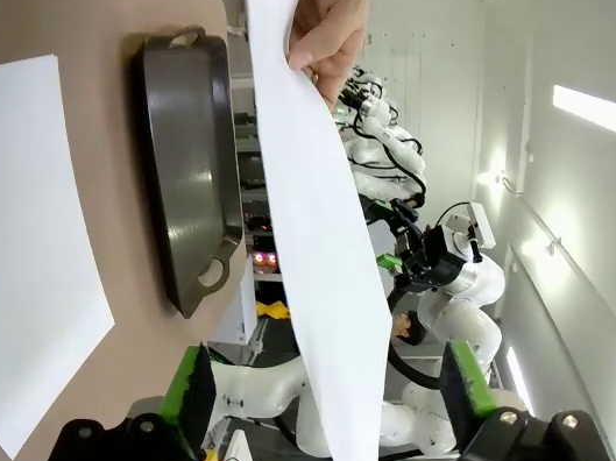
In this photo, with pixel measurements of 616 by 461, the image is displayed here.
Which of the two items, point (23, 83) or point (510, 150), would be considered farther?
point (510, 150)

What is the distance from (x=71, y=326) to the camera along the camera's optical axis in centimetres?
36.1

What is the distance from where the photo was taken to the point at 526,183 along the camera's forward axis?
3440 millimetres

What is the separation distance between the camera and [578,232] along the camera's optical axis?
257.8 cm

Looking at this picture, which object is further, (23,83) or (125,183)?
(125,183)

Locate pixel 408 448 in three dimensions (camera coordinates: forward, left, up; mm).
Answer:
(971, -257, -569)

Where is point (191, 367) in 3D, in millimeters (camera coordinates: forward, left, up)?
(117, 35, -41)

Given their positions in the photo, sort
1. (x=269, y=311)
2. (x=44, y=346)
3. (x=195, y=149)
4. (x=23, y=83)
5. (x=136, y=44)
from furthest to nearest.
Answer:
(x=269, y=311) > (x=195, y=149) > (x=136, y=44) > (x=44, y=346) > (x=23, y=83)

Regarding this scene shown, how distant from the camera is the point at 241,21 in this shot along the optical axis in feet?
11.365

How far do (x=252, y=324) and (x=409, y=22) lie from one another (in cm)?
353.5

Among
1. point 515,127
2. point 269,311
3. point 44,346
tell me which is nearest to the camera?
point 44,346

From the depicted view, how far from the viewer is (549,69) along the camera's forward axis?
276.9 cm

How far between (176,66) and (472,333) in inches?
24.66

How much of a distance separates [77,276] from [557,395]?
11.427ft

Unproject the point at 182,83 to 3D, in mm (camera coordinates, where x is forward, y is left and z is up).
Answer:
(571, 185, 214)

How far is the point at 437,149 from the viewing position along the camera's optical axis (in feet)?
14.996

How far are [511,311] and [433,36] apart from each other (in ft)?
9.820

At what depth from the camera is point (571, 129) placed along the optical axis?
2.574 metres

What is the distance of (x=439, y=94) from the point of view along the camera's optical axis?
4.312 m

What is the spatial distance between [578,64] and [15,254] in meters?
3.168

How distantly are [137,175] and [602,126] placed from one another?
271.2cm

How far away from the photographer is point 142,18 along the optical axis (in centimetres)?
44.9

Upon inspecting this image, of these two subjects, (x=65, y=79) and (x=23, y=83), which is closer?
(x=23, y=83)
